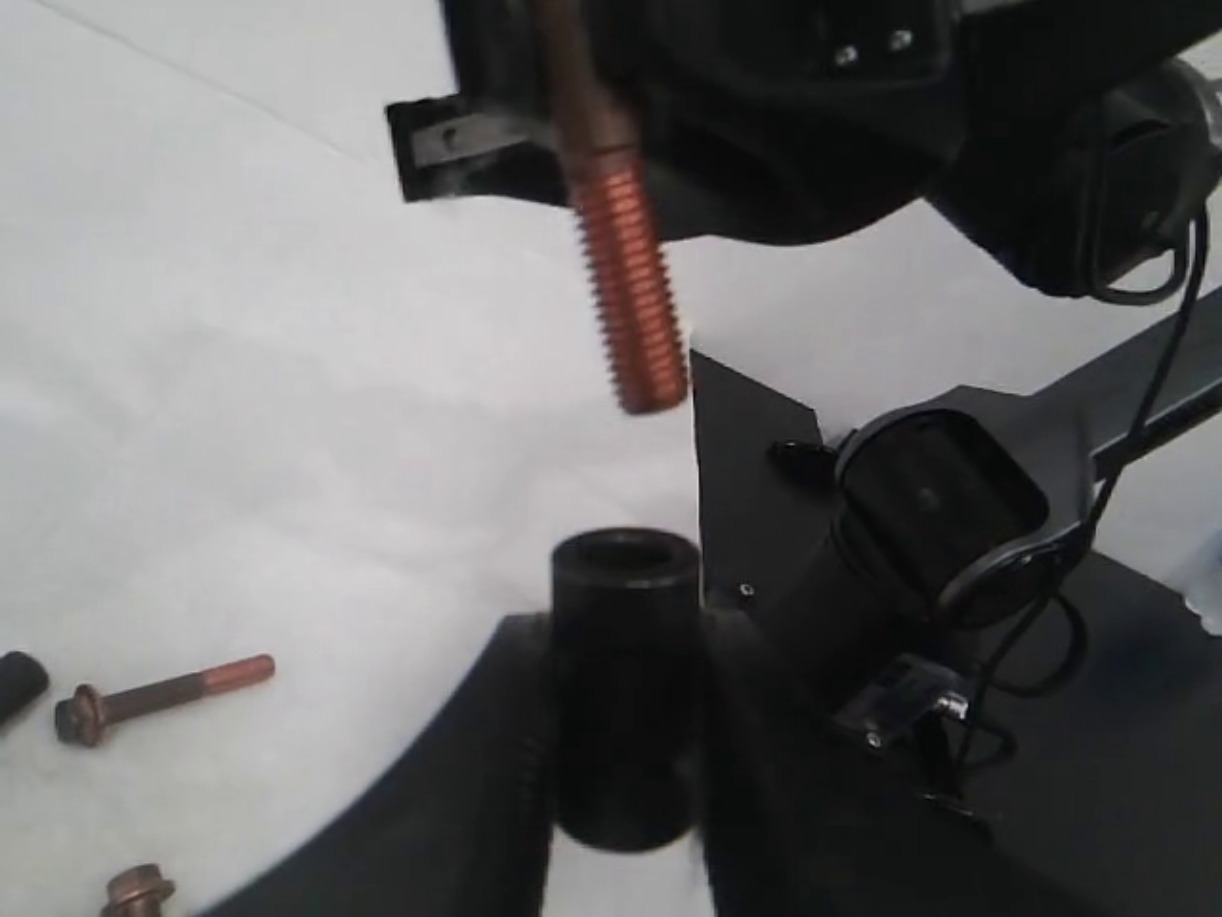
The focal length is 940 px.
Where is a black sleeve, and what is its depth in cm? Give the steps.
Position in the image: (629, 633)
Edges: (625, 528), (625, 853)
Size in pixels = 853 - 528 = 325 px
Actual size ≈ 3.6 cm
Distance from the camera = focal length · actual size / size in pixels = 940 · 3.6 / 325 = 10.4 cm
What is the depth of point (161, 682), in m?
0.33
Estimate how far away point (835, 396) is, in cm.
80.4
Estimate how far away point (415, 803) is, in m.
0.07
